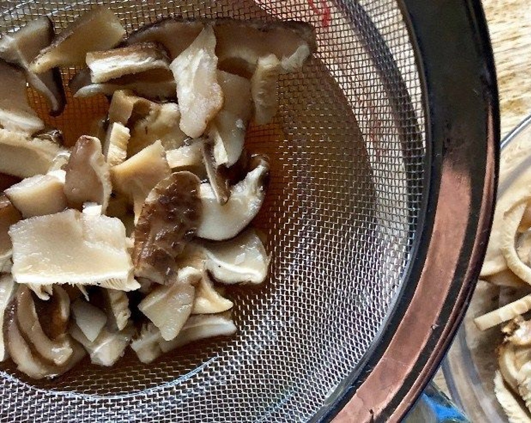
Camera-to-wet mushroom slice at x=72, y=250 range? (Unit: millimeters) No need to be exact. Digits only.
295
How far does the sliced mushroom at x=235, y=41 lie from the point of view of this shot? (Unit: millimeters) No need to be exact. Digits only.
305
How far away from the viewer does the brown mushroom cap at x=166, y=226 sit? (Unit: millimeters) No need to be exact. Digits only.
298
